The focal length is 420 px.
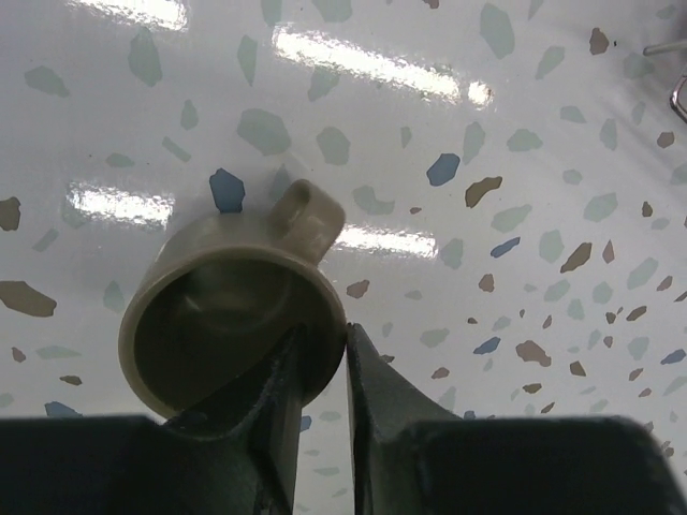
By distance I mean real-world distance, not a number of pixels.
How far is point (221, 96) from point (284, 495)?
12.5cm

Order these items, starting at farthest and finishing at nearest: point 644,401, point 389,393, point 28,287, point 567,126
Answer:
1. point 644,401
2. point 567,126
3. point 28,287
4. point 389,393

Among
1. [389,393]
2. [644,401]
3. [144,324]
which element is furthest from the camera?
[644,401]

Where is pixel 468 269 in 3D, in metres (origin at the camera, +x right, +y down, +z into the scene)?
(0.057, 0.004, 0.202)

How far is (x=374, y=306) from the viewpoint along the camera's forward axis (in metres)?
0.196

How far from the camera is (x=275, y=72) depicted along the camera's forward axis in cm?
14.6

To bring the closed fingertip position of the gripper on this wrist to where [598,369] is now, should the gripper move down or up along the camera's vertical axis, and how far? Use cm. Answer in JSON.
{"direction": "down", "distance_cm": 4.3}

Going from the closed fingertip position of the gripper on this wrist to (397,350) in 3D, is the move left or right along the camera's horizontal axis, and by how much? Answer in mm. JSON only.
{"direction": "right", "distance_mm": 32}

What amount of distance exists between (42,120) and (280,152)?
0.254 ft

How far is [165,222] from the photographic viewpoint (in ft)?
0.516

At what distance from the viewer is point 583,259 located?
0.713 feet

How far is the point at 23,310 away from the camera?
0.515 ft

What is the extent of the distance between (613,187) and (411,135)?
0.112 metres

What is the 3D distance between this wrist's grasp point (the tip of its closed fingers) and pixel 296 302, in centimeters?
2.4

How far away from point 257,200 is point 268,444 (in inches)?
4.38

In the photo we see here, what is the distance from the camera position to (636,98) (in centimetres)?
18.6

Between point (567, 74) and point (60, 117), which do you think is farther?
point (567, 74)

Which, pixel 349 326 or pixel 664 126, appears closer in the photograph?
pixel 349 326

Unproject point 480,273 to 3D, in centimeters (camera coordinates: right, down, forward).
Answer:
(6.3, 0.6, 20.4)

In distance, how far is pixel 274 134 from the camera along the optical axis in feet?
0.506

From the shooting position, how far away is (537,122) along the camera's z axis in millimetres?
179

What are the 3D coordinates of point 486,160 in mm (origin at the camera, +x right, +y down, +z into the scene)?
(59, -43, 180)

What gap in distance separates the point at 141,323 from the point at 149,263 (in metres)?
0.046

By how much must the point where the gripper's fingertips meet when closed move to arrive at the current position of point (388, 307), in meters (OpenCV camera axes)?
(0.026, -0.002, 0.050)

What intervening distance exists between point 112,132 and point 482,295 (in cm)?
17.4

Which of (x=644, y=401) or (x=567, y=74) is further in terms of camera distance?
(x=644, y=401)

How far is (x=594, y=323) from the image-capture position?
0.786 feet
